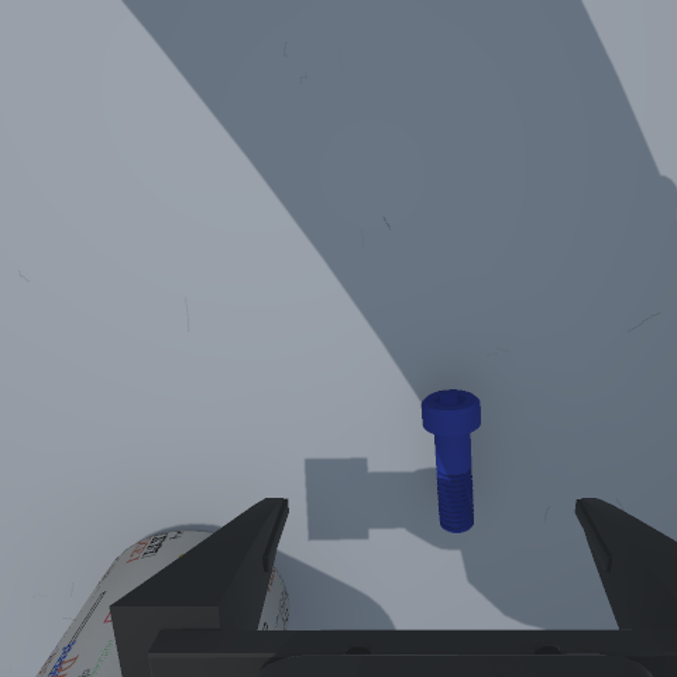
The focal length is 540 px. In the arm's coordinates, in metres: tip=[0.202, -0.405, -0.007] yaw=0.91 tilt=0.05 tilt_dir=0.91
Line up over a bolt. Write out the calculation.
Bolt: at (453, 453)
Spot straight below the gripper: (424, 457)
Gap right in the image: about 0.008 m
Gap up in the image: about 0.010 m
Image right, in the arm's axes = (cos(yaw), sin(yaw)) = (cos(0.91), sin(0.91)) = (0.614, 0.790)
Image up, in the arm's axes = (-sin(yaw), cos(yaw)) = (-0.790, 0.614)
Move = gap right * image right + gap up * image up = 0.008 * (0.614, 0.790) + 0.010 * (-0.790, 0.614) = (-0.003, 0.012) m
Target = tip + move = (0.202, -0.405) + (-0.003, 0.012) = (0.199, -0.393) m
Length of the move = sqrt((-0.003)^2 + 0.012^2) = 0.012 m
Lined up to begin with (within 0.02 m)? 0.012 < 0.02, so yes
